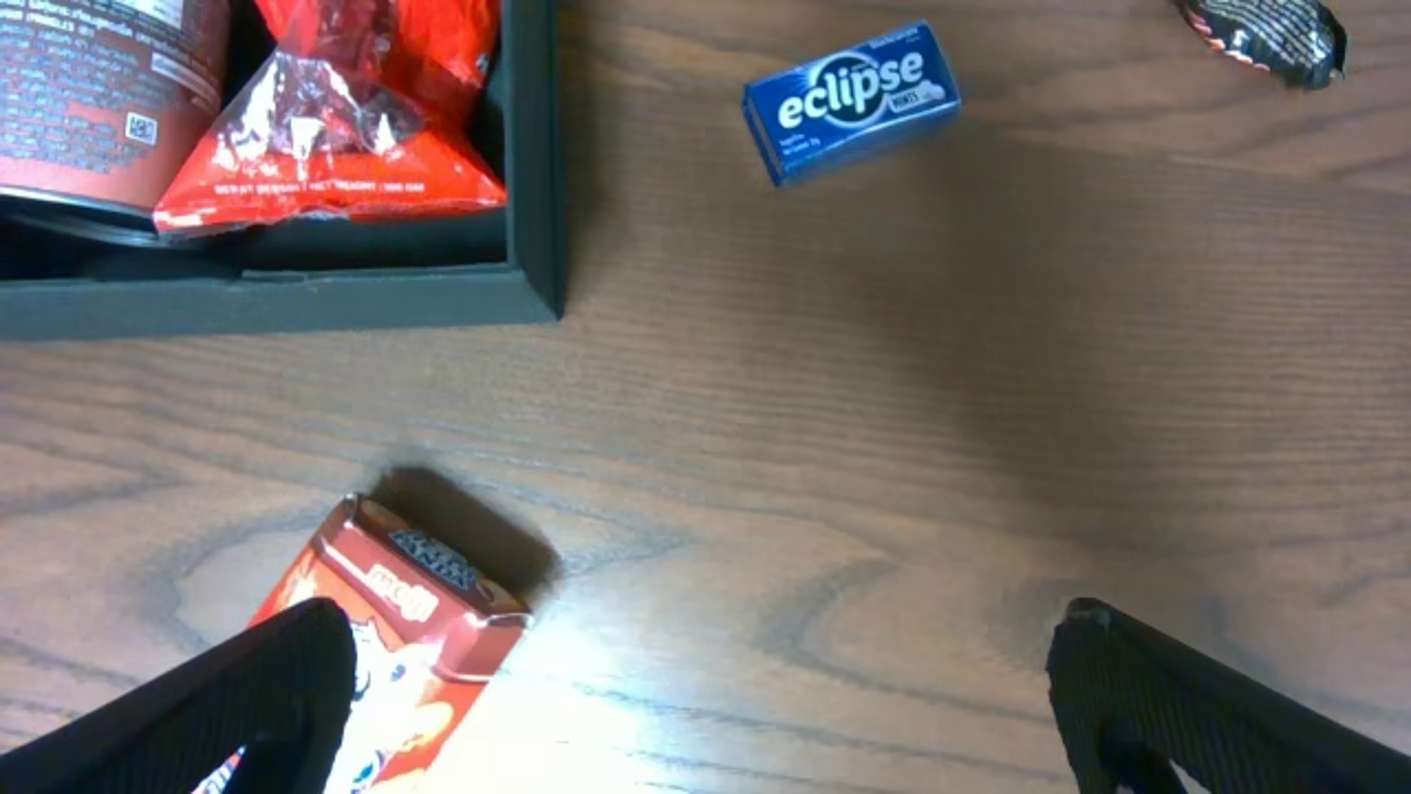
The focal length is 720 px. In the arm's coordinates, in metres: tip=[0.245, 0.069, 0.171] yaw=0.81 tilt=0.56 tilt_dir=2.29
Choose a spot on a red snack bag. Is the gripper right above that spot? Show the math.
Red snack bag: at (336, 142)
Going straight down, the gripper lands at: (672, 545)
Offset right in the picture ≈ -0.110 m
Offset up in the picture ≈ 0.131 m
Picture right, in the arm's axes = (cos(yaw), sin(yaw)) = (cos(0.81), sin(0.81)) = (0.689, 0.724)
Picture up, in the arm's axes = (-sin(yaw), cos(yaw)) = (-0.724, 0.689)
Move = offset right · picture right + offset up · picture up = -0.110 · (0.689, 0.724) + 0.131 · (-0.724, 0.689) = (-0.171, 0.011) m
Goal = tip + move = (0.245, 0.069) + (-0.171, 0.011) = (0.074, 0.080) m
Length of the move = √((-0.171)² + 0.011²) = 0.171 m
Lined up (within 0.02 m)? 0.171 ≥ 0.02, so no
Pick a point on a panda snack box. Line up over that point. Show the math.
Panda snack box: at (437, 620)
Going straight down, the gripper lands at: (672, 545)
Offset right in the picture ≈ -0.075 m
Offset up in the picture ≈ -0.020 m
Picture right, in the arm's axes = (cos(yaw), sin(yaw)) = (cos(0.81), sin(0.81)) = (0.689, 0.724)
Picture up, in the arm's axes = (-sin(yaw), cos(yaw)) = (-0.724, 0.689)
Move = offset right · picture right + offset up · picture up = -0.075 · (0.689, 0.724) + (-0.020) · (-0.724, 0.689) = (-0.037, -0.068) m
Goal = tip + move = (0.245, 0.069) + (-0.037, -0.068) = (0.208, 0.001) m
Length of the move = √((-0.037)² + (-0.068)²) = 0.077 m
Lined up before moving (within 0.02 m)? 0.077 ≥ 0.02, so no
